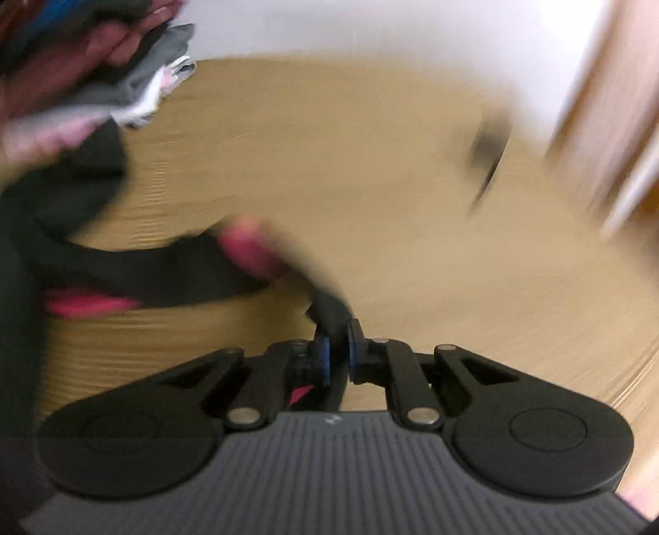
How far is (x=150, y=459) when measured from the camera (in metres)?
0.043

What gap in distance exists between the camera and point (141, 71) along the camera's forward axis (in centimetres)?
30.8

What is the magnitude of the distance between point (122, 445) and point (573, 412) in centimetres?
10.0

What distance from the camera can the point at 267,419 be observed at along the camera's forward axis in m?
0.060

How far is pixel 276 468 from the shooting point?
1.83 inches

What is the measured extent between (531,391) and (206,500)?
0.075 metres

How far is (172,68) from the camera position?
0.388 meters

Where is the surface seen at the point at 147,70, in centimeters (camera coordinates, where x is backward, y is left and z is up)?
(-31.7, 29.2, 33.3)

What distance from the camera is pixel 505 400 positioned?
0.061 meters

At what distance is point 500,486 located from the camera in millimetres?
39

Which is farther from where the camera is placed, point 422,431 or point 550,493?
point 422,431

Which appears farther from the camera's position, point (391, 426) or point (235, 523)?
point (391, 426)

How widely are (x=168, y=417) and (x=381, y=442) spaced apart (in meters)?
0.046

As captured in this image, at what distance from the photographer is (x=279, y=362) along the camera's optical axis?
90mm

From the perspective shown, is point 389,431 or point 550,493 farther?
point 389,431

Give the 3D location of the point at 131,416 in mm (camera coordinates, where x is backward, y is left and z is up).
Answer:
(-53, 46, -30)

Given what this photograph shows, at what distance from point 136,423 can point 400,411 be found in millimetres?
59

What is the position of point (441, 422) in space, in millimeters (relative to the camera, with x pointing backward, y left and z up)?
(-59, -23, -29)

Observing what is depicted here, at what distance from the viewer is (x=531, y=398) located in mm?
60

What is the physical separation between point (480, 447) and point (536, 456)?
0.040ft
